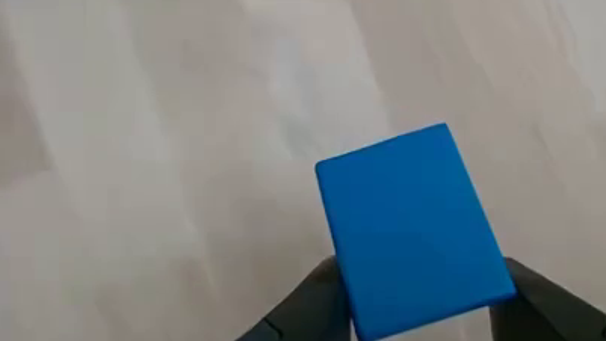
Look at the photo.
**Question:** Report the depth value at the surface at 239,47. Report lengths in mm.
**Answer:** Around 223 mm.

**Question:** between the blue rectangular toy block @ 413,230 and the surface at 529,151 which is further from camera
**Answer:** The surface at 529,151, it's more distant.

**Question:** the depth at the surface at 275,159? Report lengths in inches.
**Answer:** The depth is 8.6 in.

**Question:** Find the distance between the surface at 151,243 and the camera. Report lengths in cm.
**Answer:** About 21.3 cm.

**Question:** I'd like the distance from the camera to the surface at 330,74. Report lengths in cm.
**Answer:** Depth: 22.3 cm.

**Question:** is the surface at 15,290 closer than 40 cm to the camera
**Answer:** Yes.

